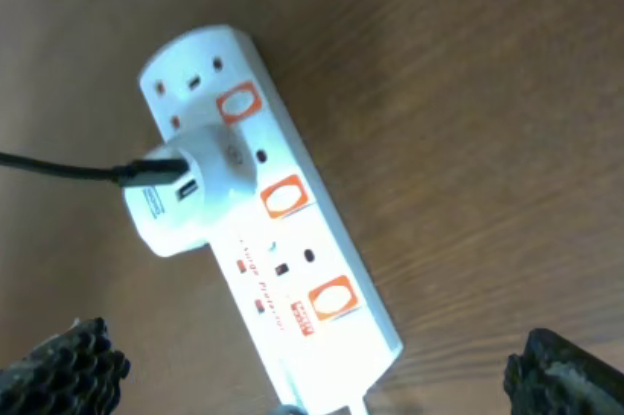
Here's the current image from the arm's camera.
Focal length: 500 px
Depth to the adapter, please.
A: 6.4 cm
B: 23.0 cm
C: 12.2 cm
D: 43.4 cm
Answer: B
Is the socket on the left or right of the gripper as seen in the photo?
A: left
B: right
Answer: A
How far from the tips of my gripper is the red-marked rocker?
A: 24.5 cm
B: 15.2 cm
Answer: B
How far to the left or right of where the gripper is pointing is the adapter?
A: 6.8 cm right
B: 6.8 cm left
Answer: B
